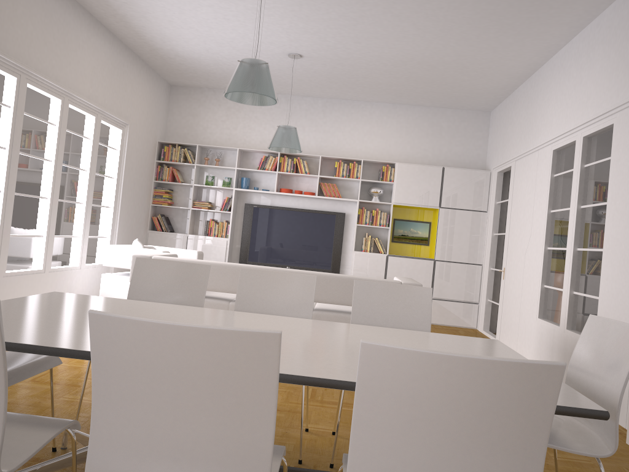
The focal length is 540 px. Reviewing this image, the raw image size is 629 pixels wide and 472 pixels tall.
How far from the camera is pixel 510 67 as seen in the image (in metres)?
6.76

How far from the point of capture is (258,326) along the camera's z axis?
252 centimetres

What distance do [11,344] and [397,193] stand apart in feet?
23.8

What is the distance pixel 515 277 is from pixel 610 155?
248 centimetres

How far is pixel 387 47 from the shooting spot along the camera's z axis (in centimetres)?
649

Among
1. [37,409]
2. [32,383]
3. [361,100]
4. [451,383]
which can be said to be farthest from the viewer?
[361,100]

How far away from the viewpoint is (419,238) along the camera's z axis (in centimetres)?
884

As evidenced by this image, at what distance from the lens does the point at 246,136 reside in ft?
30.0

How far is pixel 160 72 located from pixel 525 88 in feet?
17.7

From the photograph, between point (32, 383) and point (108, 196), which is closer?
point (32, 383)

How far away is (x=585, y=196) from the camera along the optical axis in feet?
16.9

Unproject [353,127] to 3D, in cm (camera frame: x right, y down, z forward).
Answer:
(65, -161, 905)

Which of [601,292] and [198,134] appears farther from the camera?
[198,134]

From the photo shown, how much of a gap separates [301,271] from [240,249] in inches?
167

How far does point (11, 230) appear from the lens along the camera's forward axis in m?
5.33

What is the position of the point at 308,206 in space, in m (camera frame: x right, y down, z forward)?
(-0.10, -0.29, 8.97)

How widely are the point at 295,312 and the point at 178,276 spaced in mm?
761

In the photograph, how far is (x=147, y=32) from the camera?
6.80 metres

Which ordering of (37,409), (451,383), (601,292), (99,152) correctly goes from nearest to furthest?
(451,383)
(37,409)
(601,292)
(99,152)

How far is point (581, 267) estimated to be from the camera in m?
5.07

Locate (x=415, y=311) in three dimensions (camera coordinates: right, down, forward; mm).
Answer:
(603, 521, 3250)

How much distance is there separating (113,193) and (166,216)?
1668 mm

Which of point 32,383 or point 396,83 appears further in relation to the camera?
point 396,83
